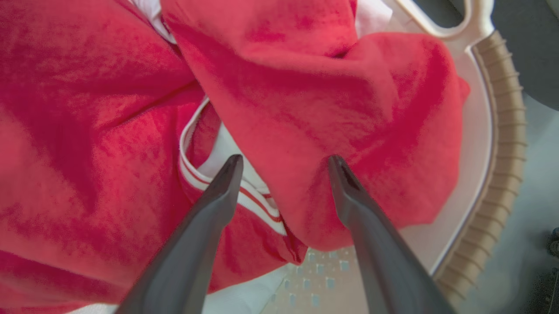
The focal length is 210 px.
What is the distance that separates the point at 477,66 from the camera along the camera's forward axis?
3.85 inches

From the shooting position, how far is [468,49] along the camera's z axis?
0.328ft

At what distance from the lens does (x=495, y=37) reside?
3.45 inches

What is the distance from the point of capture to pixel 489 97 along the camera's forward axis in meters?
0.093

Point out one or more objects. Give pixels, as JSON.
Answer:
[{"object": "white liner", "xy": [236, 301]}]

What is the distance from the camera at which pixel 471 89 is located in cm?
10.2
